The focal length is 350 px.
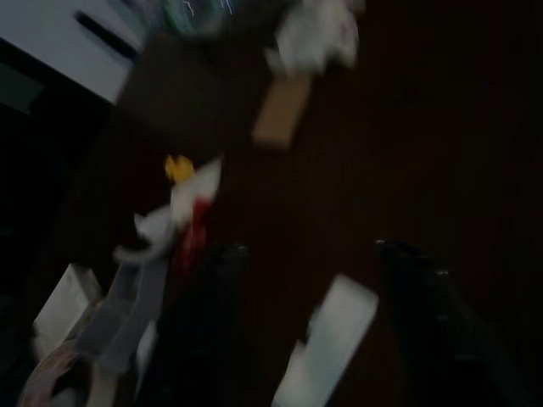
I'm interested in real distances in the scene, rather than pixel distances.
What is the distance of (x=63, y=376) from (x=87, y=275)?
0.307 feet

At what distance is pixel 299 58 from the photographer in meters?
0.259

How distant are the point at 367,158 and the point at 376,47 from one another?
0.286 ft

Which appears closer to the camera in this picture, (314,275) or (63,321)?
(314,275)

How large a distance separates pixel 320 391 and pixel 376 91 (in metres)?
0.191

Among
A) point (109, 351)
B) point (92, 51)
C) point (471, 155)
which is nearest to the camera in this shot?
point (471, 155)

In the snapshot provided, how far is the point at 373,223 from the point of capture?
0.672 ft

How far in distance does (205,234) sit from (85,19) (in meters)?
0.516

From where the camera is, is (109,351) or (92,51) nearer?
(109,351)

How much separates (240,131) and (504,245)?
21.2 centimetres

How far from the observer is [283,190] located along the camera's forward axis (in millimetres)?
252

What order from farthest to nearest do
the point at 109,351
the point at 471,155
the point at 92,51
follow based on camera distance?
the point at 92,51 > the point at 109,351 > the point at 471,155

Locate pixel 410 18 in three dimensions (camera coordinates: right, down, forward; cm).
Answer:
(9.4, -12.9, 23.8)

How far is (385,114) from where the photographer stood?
0.734 ft

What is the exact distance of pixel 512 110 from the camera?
18.0 cm

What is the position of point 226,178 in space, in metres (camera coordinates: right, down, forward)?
(-0.041, -0.021, 0.293)

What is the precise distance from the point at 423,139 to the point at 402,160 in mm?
17

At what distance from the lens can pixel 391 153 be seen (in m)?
0.213

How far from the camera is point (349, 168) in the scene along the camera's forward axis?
0.227 m

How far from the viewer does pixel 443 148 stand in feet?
0.640

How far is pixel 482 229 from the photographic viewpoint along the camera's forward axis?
0.171 meters

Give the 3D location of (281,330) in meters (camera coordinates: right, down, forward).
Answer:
(0.004, 0.080, 0.217)
